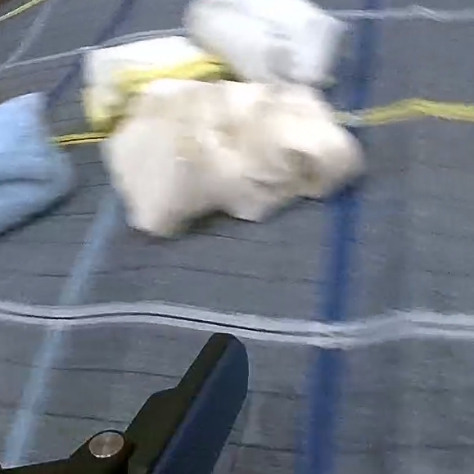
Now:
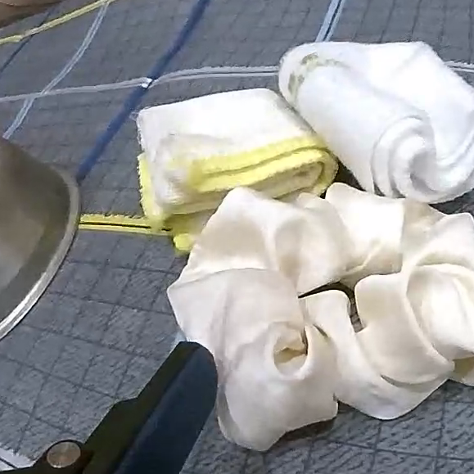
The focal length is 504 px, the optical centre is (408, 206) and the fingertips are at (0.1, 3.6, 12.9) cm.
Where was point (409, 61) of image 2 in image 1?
out of view
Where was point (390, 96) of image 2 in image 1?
[264, 21]
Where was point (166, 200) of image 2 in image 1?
[107, 103]
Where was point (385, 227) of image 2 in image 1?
[254, 96]
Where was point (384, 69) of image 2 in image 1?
[263, 7]
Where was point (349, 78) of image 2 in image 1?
[236, 12]
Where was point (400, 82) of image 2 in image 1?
[273, 13]
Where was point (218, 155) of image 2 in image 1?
[143, 69]
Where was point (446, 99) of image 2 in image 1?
[307, 21]
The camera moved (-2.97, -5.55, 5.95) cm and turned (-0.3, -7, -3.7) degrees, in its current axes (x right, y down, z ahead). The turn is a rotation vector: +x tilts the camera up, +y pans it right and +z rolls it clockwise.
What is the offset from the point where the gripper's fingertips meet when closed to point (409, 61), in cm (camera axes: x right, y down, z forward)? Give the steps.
Match in image 1: out of view, so can't triangulate
Depth ≈ 17.7 cm
Right of the camera = (x − centre x) × depth / focal length = (409 − 408) × 17.7 / 504 = 0.0 cm
Down from the camera = (y − centre y) × depth / focal length = (61 − 206) × 17.7 / 504 = -5.1 cm
Offset = (right, down, depth) − fingertips = (0.0, -5.1, 17.7) − (0.1, 3.6, 12.9) = (-0.1, -8.7, 4.8) cm
Between the fingers? no
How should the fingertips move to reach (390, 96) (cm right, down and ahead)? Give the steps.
Match in image 1: (264, 21)
Lens distortion: too large to triangulate
Depth ≈ 16.2 cm
Right of the camera = (x − centre x) × depth / focal length = (390 − 408) × 16.2 / 504 = -0.6 cm
Down from the camera = (y − centre y) × depth / focal length = (96 − 206) × 16.2 / 504 = -3.5 cm
Offset = (right, down, depth) − fingertips = (-0.6, -3.5, 16.2) − (0.1, 3.6, 12.9) = (-0.7, -7.1, 3.3) cm
Between the fingers? no
